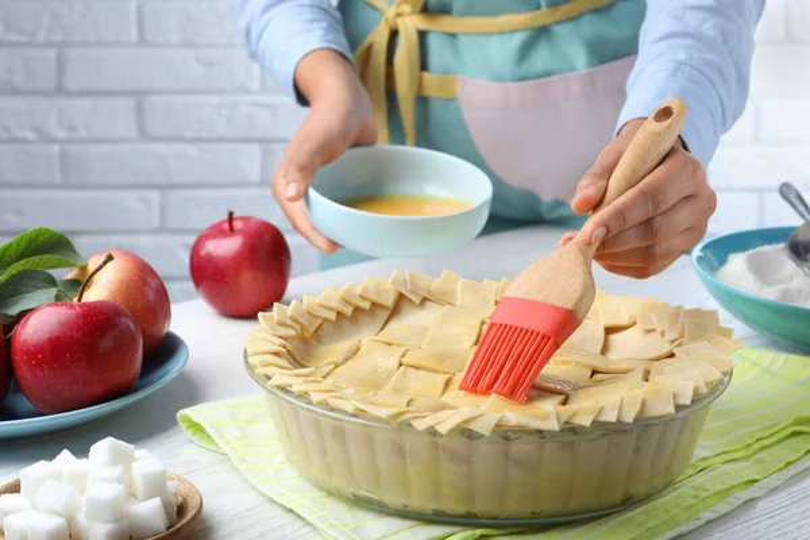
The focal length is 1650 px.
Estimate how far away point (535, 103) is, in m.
1.36
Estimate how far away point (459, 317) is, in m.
1.03
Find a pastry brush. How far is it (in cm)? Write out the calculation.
Position in the image: (560, 280)
Edges: (485, 393), (679, 101)
Apparent size = √((679 − 485)² + (393 − 101)²) = 351 px
Physical size ≈ 19.5 cm
Depth = focal length × physical size ÷ apparent size = 1650 × 19.5 ÷ 351 = 91.7 cm
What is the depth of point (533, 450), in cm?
84.1
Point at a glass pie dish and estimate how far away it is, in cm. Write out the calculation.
Position in the image: (508, 444)
Edges: (281, 428), (702, 424)
Apparent size = √((702 − 281)² + (428 − 424)²) = 421 px
Physical size ≈ 22.1 cm
Depth = focal length × physical size ÷ apparent size = 1650 × 22.1 ÷ 421 = 86.6 cm
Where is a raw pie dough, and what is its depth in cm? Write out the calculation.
Position in the image: (443, 332)
Edges: (245, 344), (731, 369)
Apparent size = √((731 − 245)² + (369 − 344)²) = 487 px
Physical size ≈ 28.5 cm
Depth = focal length × physical size ÷ apparent size = 1650 × 28.5 ÷ 487 = 96.6 cm
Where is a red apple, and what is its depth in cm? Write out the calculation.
Position in the image: (76, 354)
Edges: (14, 373), (139, 334)
Apparent size = √((139 − 14)² + (373 − 334)²) = 131 px
Physical size ≈ 7.7 cm
Depth = focal length × physical size ÷ apparent size = 1650 × 7.7 ÷ 131 = 97.0 cm
